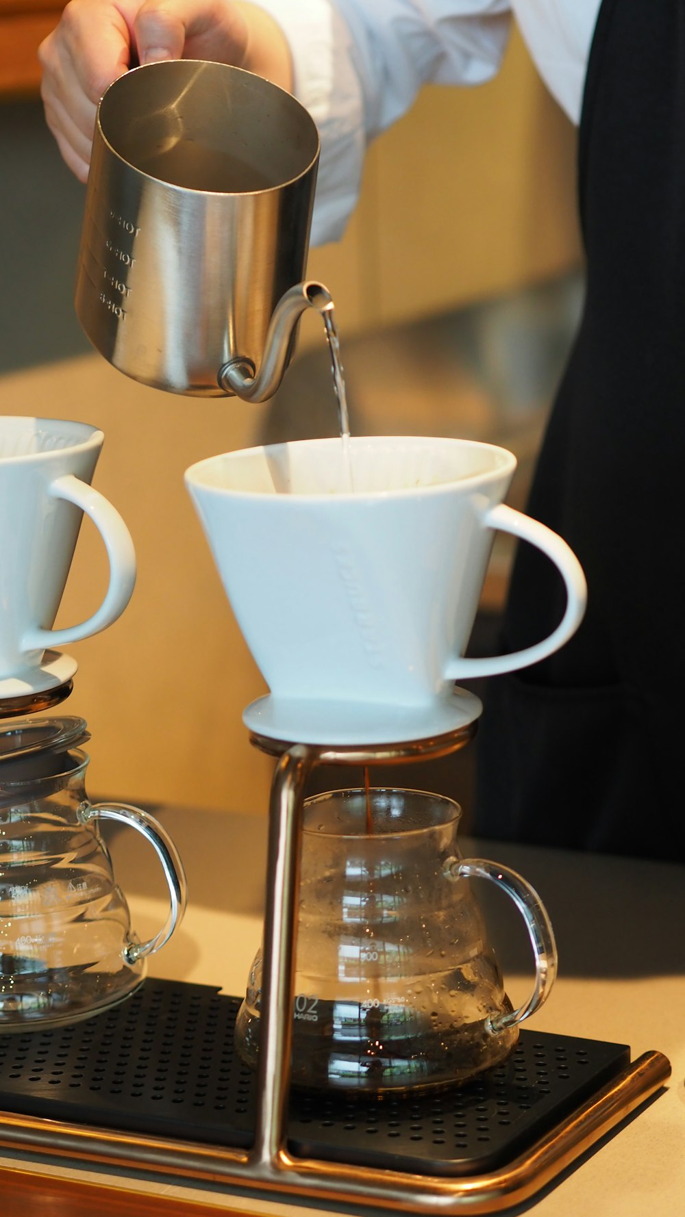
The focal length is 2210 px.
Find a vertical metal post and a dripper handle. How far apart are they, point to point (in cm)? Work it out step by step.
Vertical metal post: pixel (279, 952), depth: about 80.1 cm
Dripper handle: pixel (115, 556), depth: about 86.4 cm
Difference in the image plane: about 15.9 cm
Depth difference = 86.4 - 80.1 = 6.3 cm
Total distance = sqrt(difference in the image plane^2 + depth difference^2) = sqrt(15.9^2 + 6.3^2) = 17.1 cm
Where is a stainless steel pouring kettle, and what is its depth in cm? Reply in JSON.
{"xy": [198, 228], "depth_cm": 88.4}
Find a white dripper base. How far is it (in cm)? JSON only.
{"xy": [359, 719], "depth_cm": 79.5}
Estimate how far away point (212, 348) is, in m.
0.916
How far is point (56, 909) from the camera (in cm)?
92.6
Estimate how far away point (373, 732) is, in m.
0.787
